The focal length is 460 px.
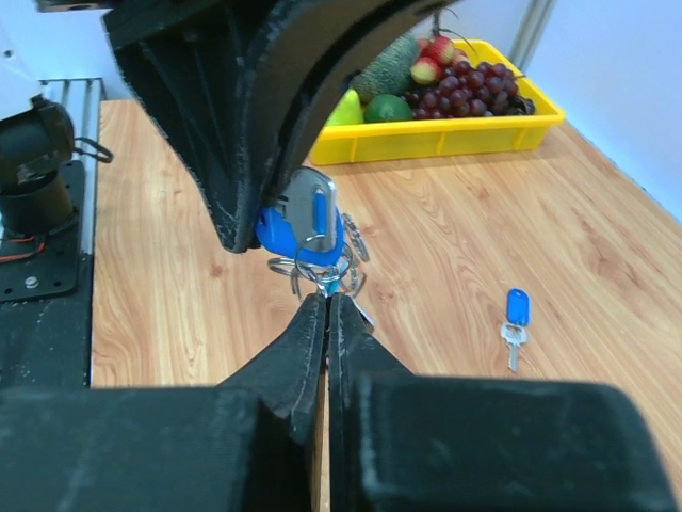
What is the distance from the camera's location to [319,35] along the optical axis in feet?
0.308

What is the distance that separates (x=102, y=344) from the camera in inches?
15.35

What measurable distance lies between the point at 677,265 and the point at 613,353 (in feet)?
0.614

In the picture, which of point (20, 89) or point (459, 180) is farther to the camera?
point (459, 180)

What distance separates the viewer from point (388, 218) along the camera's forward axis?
1.784 feet

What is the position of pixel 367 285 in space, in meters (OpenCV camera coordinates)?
(0.026, 0.030, 0.471)

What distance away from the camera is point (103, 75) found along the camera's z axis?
67.1cm

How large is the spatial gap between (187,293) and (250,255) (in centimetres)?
7.8

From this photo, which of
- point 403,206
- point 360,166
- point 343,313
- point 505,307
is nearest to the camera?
point 343,313

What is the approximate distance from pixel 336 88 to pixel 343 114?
0.451 metres

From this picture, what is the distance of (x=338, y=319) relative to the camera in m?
0.120

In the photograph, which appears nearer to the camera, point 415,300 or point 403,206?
point 415,300

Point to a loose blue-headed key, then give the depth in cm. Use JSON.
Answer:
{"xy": [515, 320], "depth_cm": 46.1}

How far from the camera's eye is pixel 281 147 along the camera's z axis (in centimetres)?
13.5

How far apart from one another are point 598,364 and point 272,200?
1.366 feet

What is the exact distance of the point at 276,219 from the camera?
150 mm

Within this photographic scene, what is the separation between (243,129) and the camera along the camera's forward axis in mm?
117

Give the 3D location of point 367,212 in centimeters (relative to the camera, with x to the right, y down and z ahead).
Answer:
(3.1, -5.1, 54.5)
